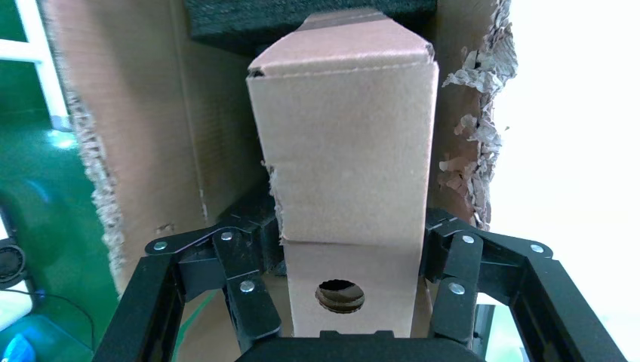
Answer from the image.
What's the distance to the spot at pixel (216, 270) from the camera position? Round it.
12 cm.
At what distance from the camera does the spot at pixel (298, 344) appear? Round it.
7 cm.
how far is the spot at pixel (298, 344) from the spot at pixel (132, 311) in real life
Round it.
5 cm.
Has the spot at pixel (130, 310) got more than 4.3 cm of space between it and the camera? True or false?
True.
